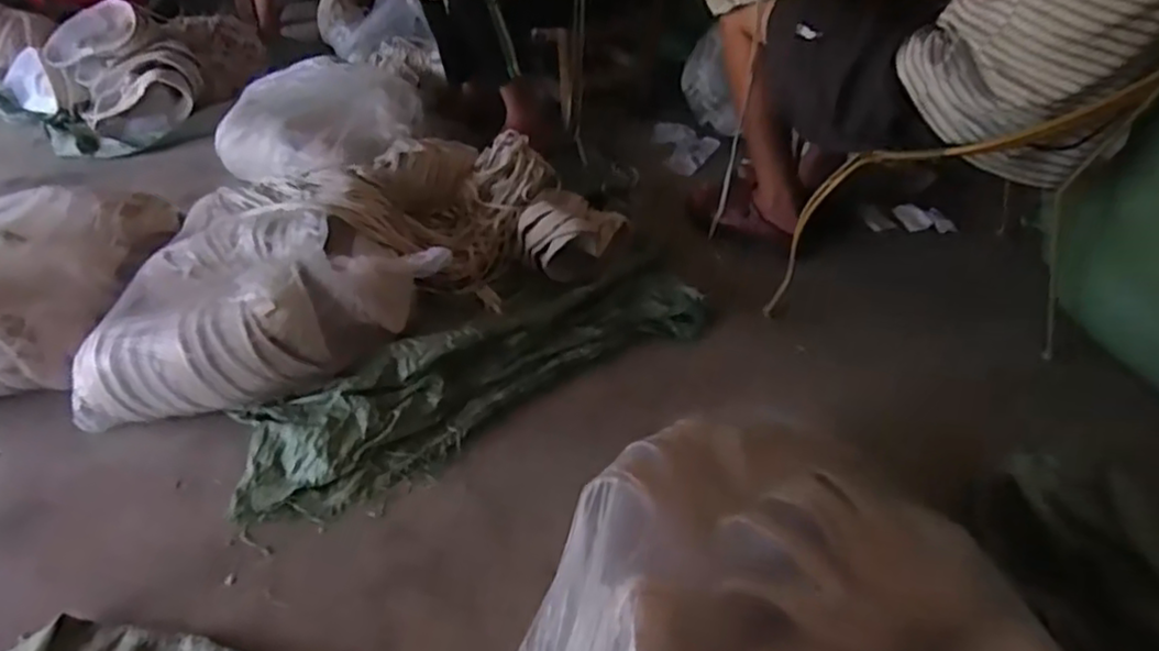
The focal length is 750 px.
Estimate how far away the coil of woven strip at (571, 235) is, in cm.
138.7
